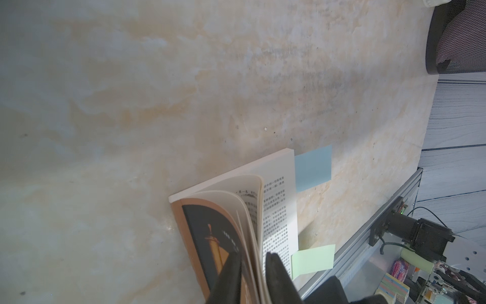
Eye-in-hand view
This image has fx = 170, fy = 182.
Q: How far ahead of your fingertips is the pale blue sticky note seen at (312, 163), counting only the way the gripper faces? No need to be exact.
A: Roughly 16 cm.
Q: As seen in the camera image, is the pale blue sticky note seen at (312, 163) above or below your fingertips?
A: Above.
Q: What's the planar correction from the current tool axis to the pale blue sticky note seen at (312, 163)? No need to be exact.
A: 10 cm right / 3 cm down.
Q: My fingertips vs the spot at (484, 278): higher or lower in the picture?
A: Higher.
